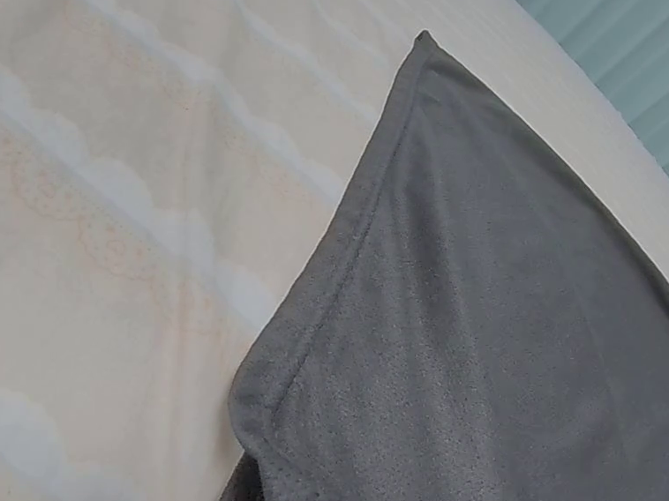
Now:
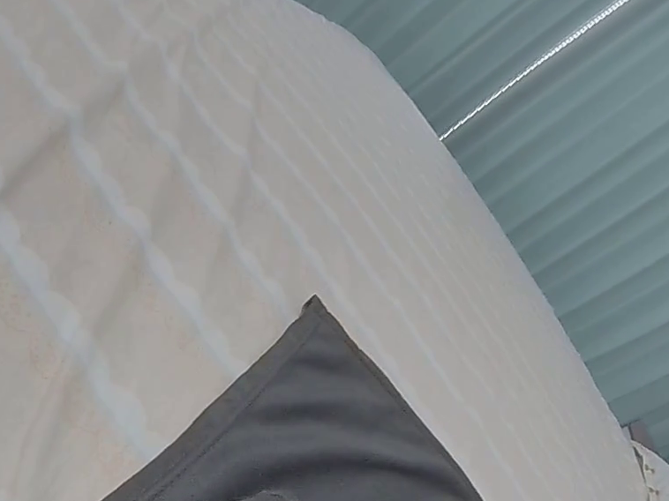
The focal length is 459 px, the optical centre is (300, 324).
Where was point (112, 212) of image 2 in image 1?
out of view
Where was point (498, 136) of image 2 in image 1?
out of view
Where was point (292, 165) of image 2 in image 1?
out of view
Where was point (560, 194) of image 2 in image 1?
out of view
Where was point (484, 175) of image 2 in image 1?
out of view
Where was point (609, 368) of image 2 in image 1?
out of view
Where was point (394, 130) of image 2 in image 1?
out of view
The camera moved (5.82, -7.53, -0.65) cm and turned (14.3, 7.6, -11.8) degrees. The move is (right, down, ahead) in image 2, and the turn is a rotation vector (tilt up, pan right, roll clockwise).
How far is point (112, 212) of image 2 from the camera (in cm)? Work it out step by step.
Same point in image 1: out of view, so can't triangulate
Depth ≈ 25.6 cm
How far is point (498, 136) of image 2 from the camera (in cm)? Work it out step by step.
Same point in image 1: out of view, so can't triangulate
Depth ≈ 145.7 cm
